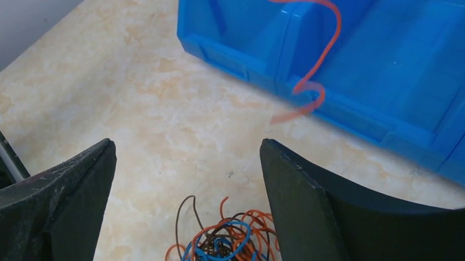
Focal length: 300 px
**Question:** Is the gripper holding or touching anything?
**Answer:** No, its fingers are open and there is nothing between their tips.

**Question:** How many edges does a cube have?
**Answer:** Twelve edges.

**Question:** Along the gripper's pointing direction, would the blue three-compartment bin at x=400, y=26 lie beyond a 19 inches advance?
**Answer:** No

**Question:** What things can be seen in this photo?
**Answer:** A blue bin with dividers, a reddish-orange strand, a tangle of orange, blue and black strands, a light wood-look surface, and dark gripper fingers.

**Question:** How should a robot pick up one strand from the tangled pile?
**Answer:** Pinch a loose end and lift slowly.

